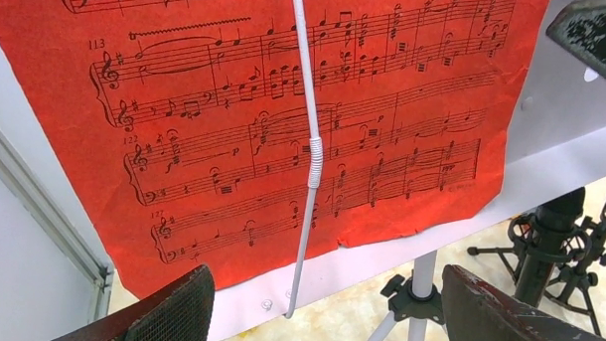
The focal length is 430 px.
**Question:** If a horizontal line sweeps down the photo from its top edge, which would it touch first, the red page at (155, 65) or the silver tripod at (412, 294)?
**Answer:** the red page

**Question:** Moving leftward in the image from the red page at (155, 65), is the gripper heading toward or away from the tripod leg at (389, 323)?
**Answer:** away from

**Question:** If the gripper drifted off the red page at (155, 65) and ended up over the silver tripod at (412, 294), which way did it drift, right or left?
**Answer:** right

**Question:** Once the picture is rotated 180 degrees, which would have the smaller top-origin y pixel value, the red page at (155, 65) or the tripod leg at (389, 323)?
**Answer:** the tripod leg

